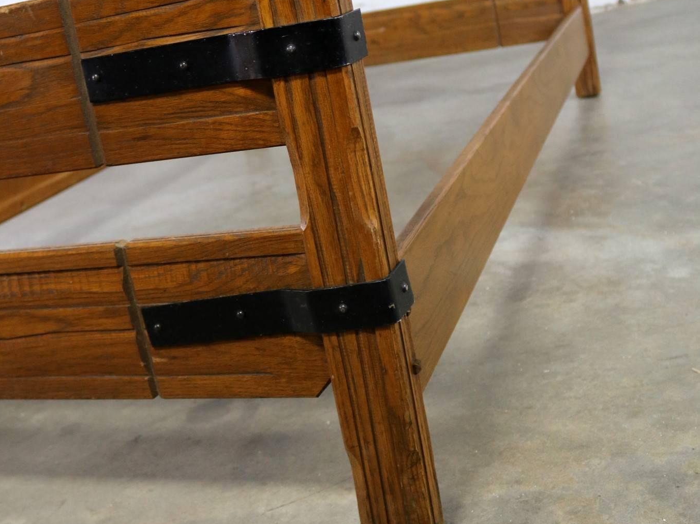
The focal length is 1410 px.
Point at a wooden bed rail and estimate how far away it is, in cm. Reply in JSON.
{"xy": [482, 191], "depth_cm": 248.8}
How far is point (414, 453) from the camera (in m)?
1.960
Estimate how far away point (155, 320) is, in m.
2.066
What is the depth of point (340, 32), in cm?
181.5
